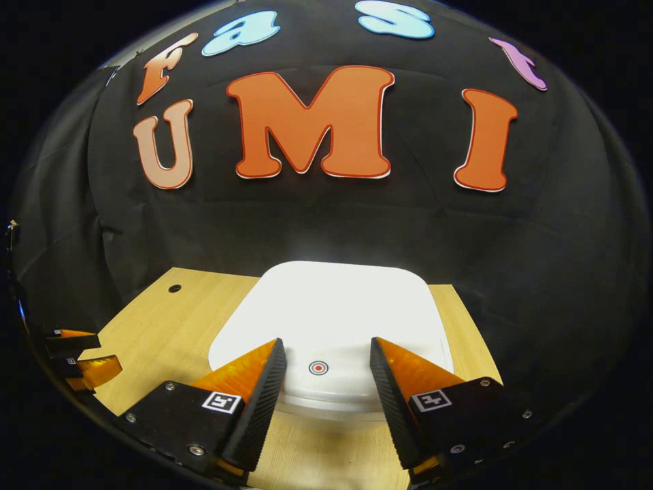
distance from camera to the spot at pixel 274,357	11.9 centimeters
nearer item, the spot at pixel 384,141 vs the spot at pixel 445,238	The spot at pixel 384,141
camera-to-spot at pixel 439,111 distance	33.7 centimeters
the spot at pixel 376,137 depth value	39.9 centimeters
